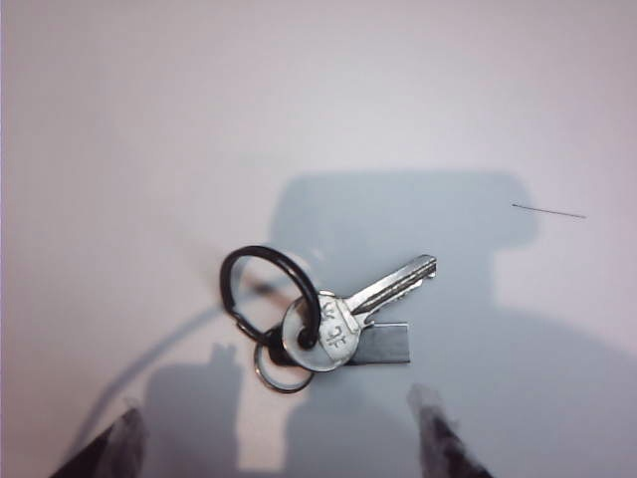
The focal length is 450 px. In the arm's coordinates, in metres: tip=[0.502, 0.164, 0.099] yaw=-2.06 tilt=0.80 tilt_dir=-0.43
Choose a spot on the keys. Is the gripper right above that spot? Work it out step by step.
Keys: pixel (323, 321)
Where the gripper would land: (306, 393)
Offset right in the picture ≈ 0.007 m
Offset up in the picture ≈ 0.022 m
Picture right, in the arm's axes = (cos(yaw), sin(yaw)) = (cos(-2.06), sin(-2.06)) = (-0.470, -0.883)
Picture up, in the arm's axes = (-sin(yaw), cos(yaw)) = (0.883, -0.470)
Move = offset right * picture right + offset up * picture up = 0.007 * (-0.470, -0.883) + 0.022 * (0.883, -0.470) = (0.016, -0.017) m
New position = tip + move = (0.502, 0.164) + (0.016, -0.017) = (0.518, 0.147) m
Distance to move = sqrt(0.016^2 + (-0.017)^2) = 0.023 m
Lined up (within 0.02 m)? 0.023 >= 0.02, so no
